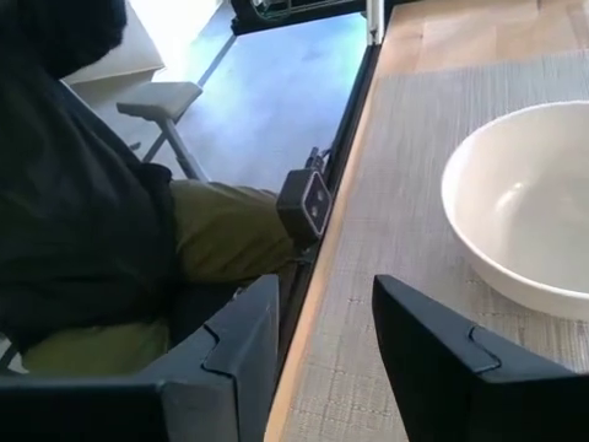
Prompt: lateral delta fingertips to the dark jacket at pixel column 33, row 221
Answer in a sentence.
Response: The sideways correction needed to align the end effector with the dark jacket at pixel column 33, row 221 is 29.8 cm to the left.

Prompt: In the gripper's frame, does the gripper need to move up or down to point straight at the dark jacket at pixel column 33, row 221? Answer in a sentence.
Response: For pointing at the dark jacket at pixel column 33, row 221, the required vertical shift in the gripper's frame is down.

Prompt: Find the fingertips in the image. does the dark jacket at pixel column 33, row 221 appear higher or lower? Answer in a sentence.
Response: In the image, the dark jacket at pixel column 33, row 221 appears higher than the fingertips.

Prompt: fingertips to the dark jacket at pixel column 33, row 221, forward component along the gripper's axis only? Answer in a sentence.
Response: In the gripper's forward direction, the gap from the tips to the dark jacket at pixel column 33, row 221 measures 31.4 cm.

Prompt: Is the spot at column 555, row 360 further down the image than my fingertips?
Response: Yes.

